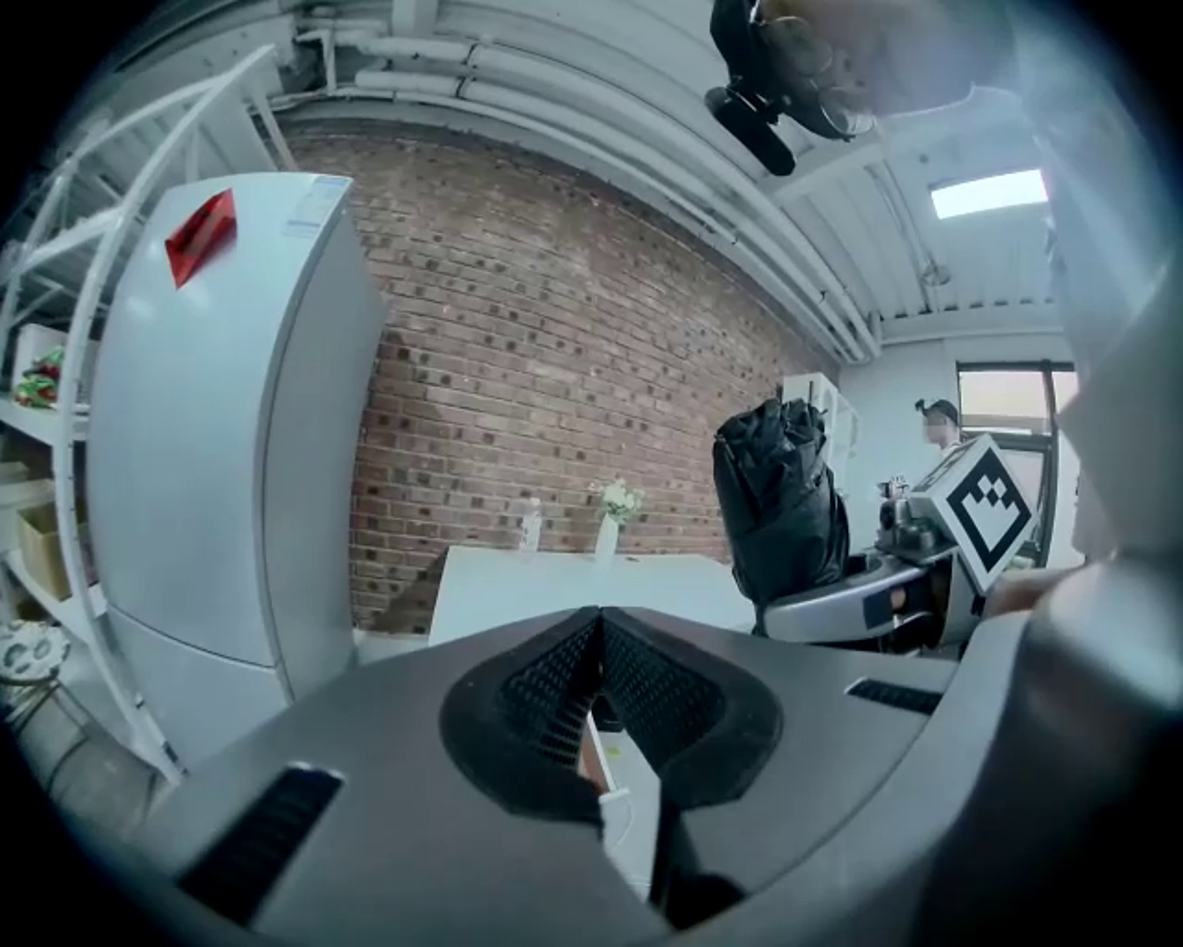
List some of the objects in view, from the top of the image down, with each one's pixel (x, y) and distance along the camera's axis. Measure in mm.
- white cabinet: [841, 420]; 1693 mm
- clear plastic bottle: [533, 522]; 928 mm
- white flower vase: [609, 529]; 1030 mm

